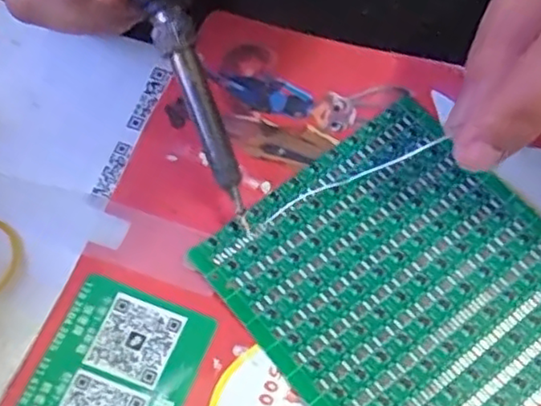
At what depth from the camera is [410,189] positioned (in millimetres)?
212

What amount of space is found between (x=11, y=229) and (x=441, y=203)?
0.14 meters

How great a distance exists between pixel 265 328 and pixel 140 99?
98mm

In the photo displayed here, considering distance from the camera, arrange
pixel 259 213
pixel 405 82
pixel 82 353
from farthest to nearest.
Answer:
pixel 405 82 > pixel 259 213 > pixel 82 353

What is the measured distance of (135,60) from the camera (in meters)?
0.24

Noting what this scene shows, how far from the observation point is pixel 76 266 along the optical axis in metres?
0.20

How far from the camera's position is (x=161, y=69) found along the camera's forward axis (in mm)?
237

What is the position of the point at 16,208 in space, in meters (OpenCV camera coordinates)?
(-0.086, 0.002, 0.213)

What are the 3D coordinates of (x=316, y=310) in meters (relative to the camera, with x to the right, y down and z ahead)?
(0.014, 0.033, 0.194)

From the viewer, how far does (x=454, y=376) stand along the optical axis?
0.606ft

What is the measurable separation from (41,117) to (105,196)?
0.145 ft

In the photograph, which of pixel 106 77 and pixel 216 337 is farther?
pixel 106 77

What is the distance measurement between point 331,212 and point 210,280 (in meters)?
0.04

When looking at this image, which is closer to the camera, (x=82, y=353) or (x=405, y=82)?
(x=82, y=353)

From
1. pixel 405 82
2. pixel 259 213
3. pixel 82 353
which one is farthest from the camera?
pixel 405 82

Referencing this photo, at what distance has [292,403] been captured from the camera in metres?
0.18

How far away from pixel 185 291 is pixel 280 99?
0.260ft

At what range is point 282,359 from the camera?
0.615 feet

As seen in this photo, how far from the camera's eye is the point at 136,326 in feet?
0.63

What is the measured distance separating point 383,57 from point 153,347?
13.0 cm

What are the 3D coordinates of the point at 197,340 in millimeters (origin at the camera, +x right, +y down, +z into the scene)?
(-22, 42, 190)

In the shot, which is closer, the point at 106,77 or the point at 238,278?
the point at 238,278

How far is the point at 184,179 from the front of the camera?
215 mm
